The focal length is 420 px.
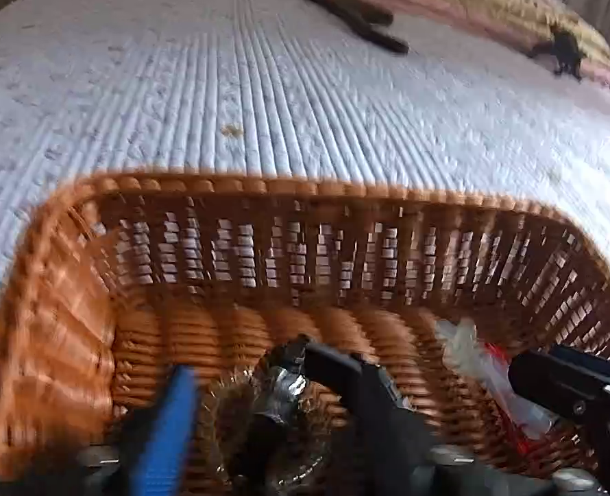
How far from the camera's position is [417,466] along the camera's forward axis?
0.074 meters

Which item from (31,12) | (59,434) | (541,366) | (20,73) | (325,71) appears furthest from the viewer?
(31,12)

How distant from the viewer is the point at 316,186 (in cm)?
18.4

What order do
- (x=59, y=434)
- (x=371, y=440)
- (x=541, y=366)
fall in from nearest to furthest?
(x=371, y=440)
(x=59, y=434)
(x=541, y=366)

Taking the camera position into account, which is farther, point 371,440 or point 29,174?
point 29,174

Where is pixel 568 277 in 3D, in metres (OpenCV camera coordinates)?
(0.155, 0.016, 0.213)

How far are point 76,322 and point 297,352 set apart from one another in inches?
3.35

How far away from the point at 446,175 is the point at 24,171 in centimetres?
33.3

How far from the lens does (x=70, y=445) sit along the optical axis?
0.386ft

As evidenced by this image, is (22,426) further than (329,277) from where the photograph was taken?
No

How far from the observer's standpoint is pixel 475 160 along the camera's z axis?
383mm

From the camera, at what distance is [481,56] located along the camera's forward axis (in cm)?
74.5

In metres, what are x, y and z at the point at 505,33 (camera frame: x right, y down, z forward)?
(0.555, -0.585, 0.959)

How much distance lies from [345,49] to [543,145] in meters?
0.294

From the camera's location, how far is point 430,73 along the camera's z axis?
549 millimetres

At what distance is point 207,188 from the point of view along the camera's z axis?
171 mm

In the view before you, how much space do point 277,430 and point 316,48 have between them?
511 mm

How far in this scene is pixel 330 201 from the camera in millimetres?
185

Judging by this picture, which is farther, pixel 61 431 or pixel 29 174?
pixel 29 174

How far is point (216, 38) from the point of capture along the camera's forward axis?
1.580 ft

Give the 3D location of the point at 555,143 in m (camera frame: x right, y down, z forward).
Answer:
(0.348, -0.146, 0.500)

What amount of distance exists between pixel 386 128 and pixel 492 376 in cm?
26.6

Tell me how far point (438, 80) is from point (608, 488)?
0.559 metres
